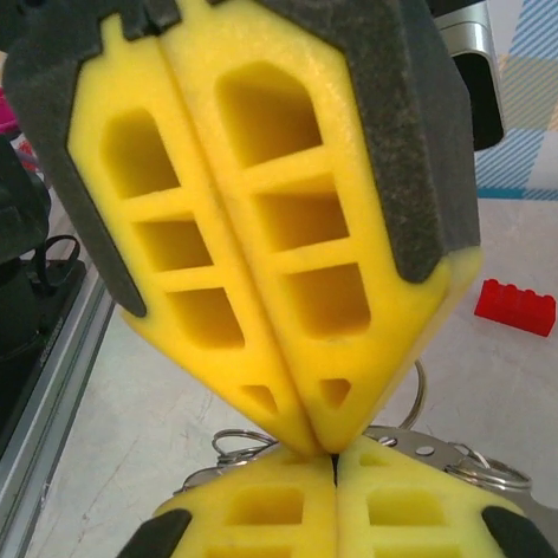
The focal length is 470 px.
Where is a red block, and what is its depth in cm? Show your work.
Location: (512, 306)
Edge pixels: (480, 295), (555, 318)
Size in pixels = √((555 − 480)² + (318 − 295)²) = 78 px
Actual size ≈ 6.3 cm
Distance from the camera = focal length × actual size / size in pixels = 470 × 6.3 / 78 = 38.0 cm
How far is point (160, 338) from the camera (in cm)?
6.9
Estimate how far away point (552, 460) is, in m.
0.299
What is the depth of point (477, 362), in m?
0.365
